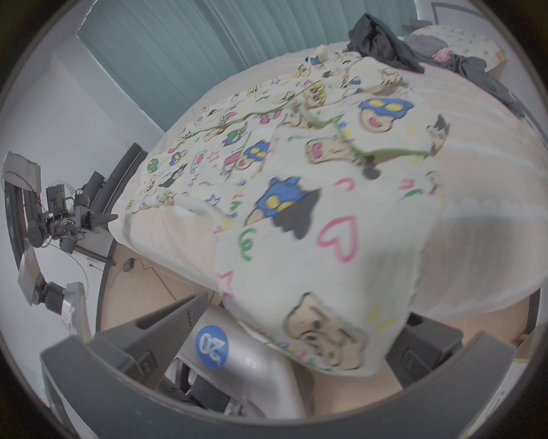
**Question:** what is distance of the surface at (251, 196) to the camera
Give it in meters.
**Answer:** 0.120 meters

**Question:** In three-dimensional space, how far apart are the surface at (264, 289) and the surface at (145, 202) (meters)?
**Answer:** 0.303 meters

**Question:** Check the photo: how much farther is the surface at (165, 293) than the surface at (338, 290) (meters)?
**Answer:** 0.573 meters

**Question:** For my depth test, please say which of the surface at (390, 250) and the surface at (286, 213) is the farther object.
**Answer:** the surface at (286, 213)

